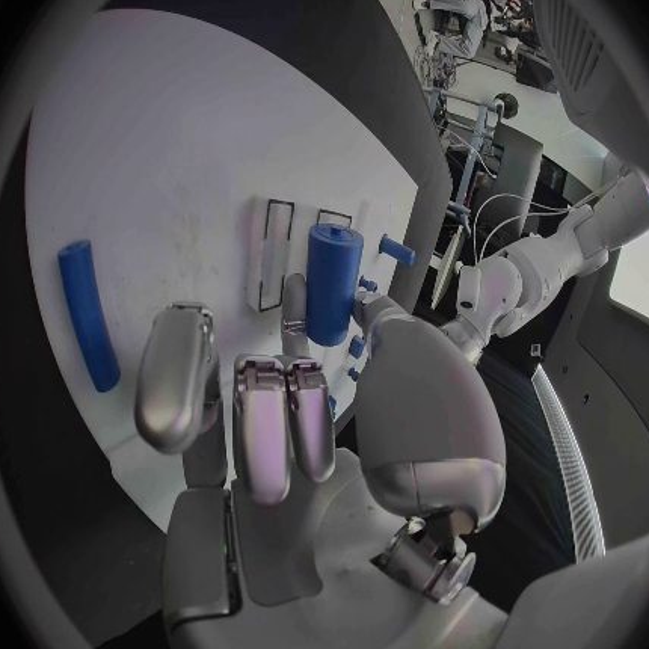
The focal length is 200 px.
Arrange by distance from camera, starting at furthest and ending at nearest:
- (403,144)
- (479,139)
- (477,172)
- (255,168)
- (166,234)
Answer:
1. (477,172)
2. (479,139)
3. (403,144)
4. (255,168)
5. (166,234)

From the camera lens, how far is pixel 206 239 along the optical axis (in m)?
0.091

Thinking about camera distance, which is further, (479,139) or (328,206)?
(479,139)

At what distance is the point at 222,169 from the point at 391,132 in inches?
7.43

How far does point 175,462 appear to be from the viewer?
0.111 metres

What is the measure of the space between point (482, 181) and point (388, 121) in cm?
146.1

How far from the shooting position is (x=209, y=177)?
7.9 centimetres

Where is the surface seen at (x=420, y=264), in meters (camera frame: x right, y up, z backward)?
(0.252, 0.128, -0.491)

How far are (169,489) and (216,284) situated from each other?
13.0 cm

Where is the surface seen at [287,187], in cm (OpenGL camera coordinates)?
(-2.4, 6.9, -11.6)

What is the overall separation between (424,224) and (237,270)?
420 mm

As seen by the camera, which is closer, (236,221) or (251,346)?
(236,221)

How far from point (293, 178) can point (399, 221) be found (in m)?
0.203

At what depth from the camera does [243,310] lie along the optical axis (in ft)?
0.422

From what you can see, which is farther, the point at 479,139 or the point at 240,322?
the point at 479,139

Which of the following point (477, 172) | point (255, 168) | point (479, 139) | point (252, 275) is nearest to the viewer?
point (255, 168)

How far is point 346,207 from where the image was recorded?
0.168 meters

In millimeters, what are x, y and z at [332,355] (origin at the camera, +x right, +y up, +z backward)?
(11, -32, -258)

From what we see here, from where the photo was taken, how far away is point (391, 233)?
25.9cm

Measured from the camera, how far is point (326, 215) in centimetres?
12.7

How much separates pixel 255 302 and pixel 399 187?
0.726 ft

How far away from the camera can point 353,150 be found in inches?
5.76

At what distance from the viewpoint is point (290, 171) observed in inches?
4.45
